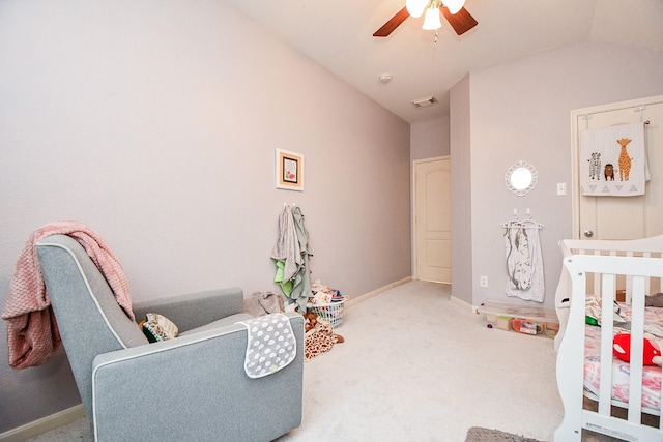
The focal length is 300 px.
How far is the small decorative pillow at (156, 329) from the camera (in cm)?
139.4
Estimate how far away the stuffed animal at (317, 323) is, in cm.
264.0
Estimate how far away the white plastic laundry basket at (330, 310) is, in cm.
272.9
